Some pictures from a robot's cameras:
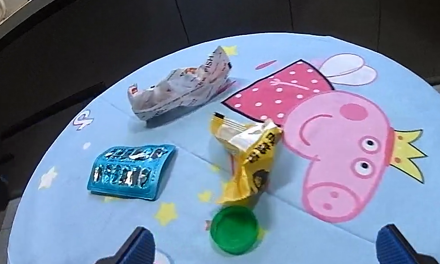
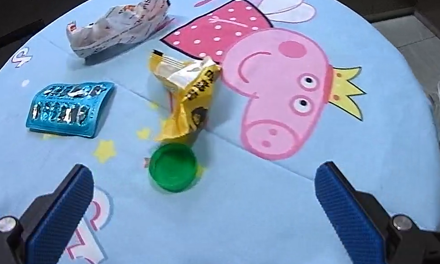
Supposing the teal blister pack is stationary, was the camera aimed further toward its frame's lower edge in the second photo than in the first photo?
yes
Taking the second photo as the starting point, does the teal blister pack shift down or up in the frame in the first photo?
down
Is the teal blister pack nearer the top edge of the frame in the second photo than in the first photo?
yes
